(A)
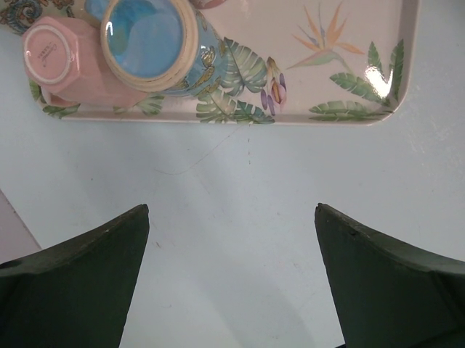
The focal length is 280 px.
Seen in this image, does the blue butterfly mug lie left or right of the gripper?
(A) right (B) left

(B)

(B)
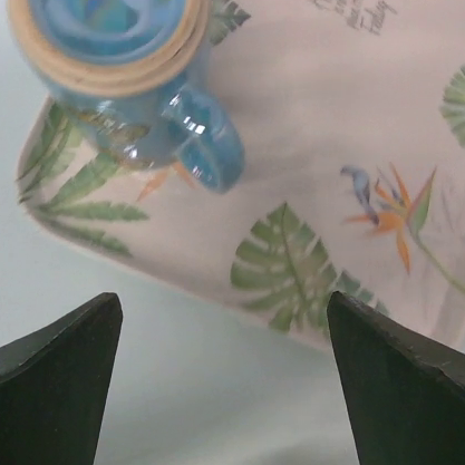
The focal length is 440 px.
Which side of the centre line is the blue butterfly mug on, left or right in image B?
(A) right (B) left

(B)

